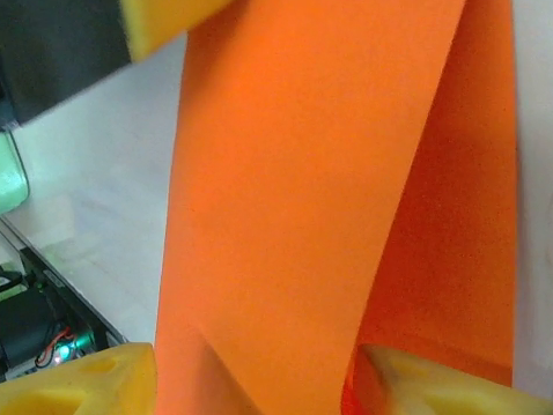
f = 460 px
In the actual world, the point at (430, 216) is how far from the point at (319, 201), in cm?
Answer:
2.9 cm.
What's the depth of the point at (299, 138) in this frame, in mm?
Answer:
122 mm.
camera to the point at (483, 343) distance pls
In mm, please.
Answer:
108 mm.
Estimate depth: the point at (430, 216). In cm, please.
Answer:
10.7 cm.
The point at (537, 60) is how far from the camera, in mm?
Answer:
84 mm.
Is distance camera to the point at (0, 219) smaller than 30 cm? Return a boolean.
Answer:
False
